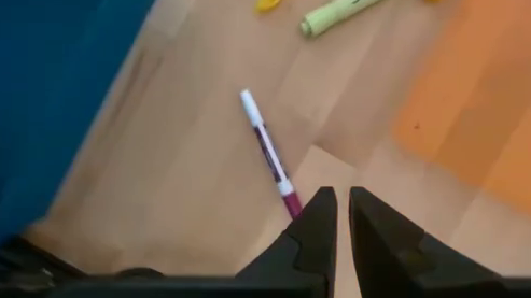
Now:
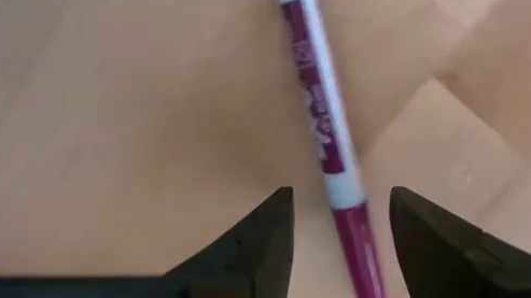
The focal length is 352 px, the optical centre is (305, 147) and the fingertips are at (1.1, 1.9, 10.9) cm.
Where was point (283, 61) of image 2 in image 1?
[256, 147]
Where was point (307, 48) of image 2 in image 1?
[262, 141]
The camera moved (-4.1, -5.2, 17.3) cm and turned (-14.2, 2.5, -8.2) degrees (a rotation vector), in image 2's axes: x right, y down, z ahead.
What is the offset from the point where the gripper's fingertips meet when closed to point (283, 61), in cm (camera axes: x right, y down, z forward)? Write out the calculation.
Same point in image 1: (256, 147)
Lens distortion: small
Without the rotation = (256, 147) rotated by (14.2, -2.5, 8.2) degrees = (245, 49)
Disparity in x = 245 − 283 = -38 px
Pixels from centre = 245 − 305 = -60 px
Depth = (focal length × move right − pixels from centre × move ahead) / disparity = (352 × (-4.1) − (-60) × 17.3) / (-38) = (-1443.2 − (-1038)) / (-38) = -405.2 / (-38) = 10.7 cm
Right of the camera = (x − centre x) × depth / focal length = (283 − 305) × 10.7 / 352 = -0.7 cm
Down from the camera = (y − centre y) × depth / focal length = (61 − 147) × 10.7 / 352 = -2.6 cm
From the fingertips = (right, down, depth) − fingertips = (-0.7, -2.6, 10.7) − (1.1, 1.9, 10.9) = (-1.8, -4.5, -0.2) cm
Would the fingertips close on that exact spot? no
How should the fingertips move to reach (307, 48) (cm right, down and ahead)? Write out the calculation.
Same point in image 1: (262, 141)
Lens distortion: small
Without the rotation = (262, 141) rotated by (14.2, -2.5, 8.2) degrees = (252, 44)
Disparity in x = 252 − 307 = -55 px
Pixels from centre = 252 − 305 = -53 px
Depth = (focal length × move right − pixels from centre × move ahead) / disparity = (352 × (-4.1) − (-53) × 17.3) / (-55) = (-1443.2 − (-916.9)) / (-55) = -526.3 / (-55) = 9.6 cm
Right of the camera = (x − centre x) × depth / focal length = (307 − 305) × 9.6 / 352 = 0.1 cm
Down from the camera = (y − centre y) × depth / focal length = (48 − 147) × 9.6 / 352 = -2.7 cm
From the fingertips = (right, down, depth) − fingertips = (0.1, -2.7, 9.6) − (1.1, 1.9, 10.9) = (-1.0, -4.6, -1.3) cm
Would the fingertips close on that exact spot? no
